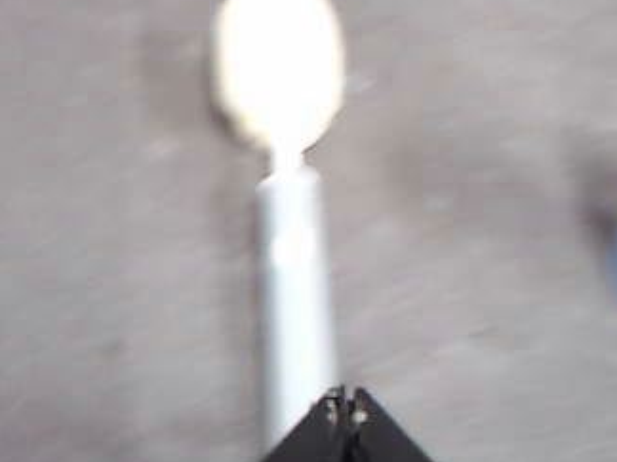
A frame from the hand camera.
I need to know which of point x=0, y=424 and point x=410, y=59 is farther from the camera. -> point x=410, y=59
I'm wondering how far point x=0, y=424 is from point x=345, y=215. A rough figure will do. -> 7 inches
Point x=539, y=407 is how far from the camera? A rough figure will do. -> 13 inches
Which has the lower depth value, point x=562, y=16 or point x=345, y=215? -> point x=345, y=215
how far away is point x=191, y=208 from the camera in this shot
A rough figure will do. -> 14 inches
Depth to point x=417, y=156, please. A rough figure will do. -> 17 inches
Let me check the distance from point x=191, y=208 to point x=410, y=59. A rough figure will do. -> 8 inches
